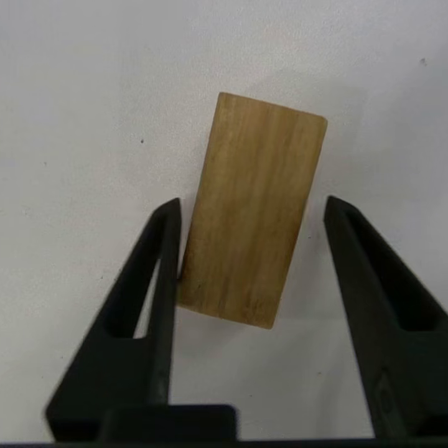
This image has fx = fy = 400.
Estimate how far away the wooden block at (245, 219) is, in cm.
10.6
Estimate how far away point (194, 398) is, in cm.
14.9
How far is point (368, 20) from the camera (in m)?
0.123
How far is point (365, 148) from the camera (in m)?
0.129
